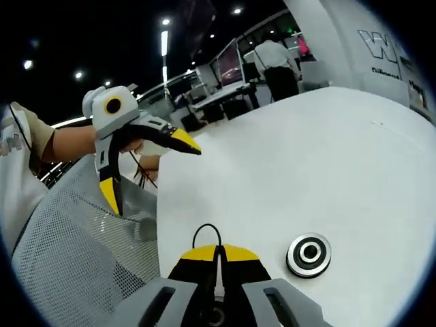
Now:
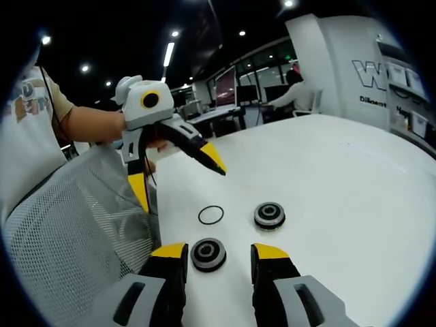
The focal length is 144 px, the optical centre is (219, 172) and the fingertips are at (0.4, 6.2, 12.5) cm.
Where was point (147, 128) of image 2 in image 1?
[117, 133]
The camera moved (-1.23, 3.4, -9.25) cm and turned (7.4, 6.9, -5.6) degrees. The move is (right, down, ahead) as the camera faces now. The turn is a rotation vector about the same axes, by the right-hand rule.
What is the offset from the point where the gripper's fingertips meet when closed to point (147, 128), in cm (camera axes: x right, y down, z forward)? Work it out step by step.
Match in image 1: (117, 133)
Lens distortion: too large to triangulate
Estimated depth ~ 20.0 cm
Right of the camera ~ -11.5 cm
Down from the camera ~ -7.0 cm
From the fingertips = (right, down, depth) - fingertips = (-11.5, -7.0, 20.0) - (0.4, 6.2, 12.5) = (-11.9, -13.2, 7.5) cm
Between the fingers? no
